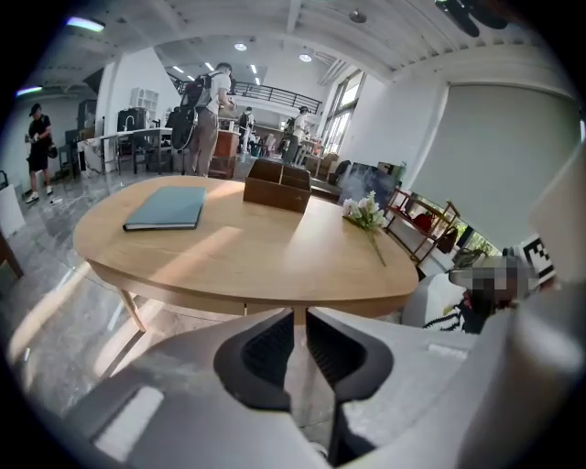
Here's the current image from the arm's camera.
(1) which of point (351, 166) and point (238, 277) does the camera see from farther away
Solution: Point (351, 166), by depth.
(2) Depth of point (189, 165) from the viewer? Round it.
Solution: 1.32 m.
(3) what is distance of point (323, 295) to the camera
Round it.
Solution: That's 0.19 m.
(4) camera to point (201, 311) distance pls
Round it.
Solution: It's 0.46 m away.
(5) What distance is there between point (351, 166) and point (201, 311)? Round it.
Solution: Somewhere around 2.75 m.
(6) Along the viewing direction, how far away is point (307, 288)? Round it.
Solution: Approximately 0.19 m.
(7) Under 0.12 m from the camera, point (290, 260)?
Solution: nope
